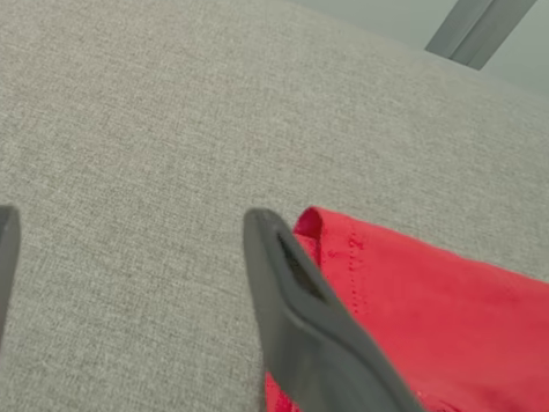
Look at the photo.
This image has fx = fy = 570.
In the depth comparison of the spot at [422, 361] and the spot at [304, 2], the closer one is the spot at [422, 361].
In the depth comparison of the spot at [230, 10] and the spot at [68, 291], the closer one is the spot at [68, 291].
In the depth comparison of the spot at [74, 46] and the spot at [360, 344], the closer one is the spot at [360, 344].
The distance between the lens and the spot at [206, 361] is 19.4 cm.
The straight-line distance between the spot at [206, 361] and the spot at [360, 344] is 12.2 cm.
In the real scene, the spot at [74, 46] and the spot at [304, 2] are separated by 51.0 cm, point to point.
